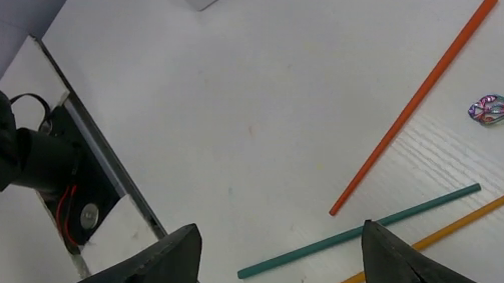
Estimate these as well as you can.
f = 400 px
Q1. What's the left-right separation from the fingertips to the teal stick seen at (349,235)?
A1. right 4.4cm

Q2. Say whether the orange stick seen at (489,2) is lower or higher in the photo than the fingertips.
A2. higher

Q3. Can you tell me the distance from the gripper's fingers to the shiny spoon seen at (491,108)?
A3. roughly 17.8cm

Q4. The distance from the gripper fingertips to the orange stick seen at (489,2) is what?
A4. roughly 22.7cm

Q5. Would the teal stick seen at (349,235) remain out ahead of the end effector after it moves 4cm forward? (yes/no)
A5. yes

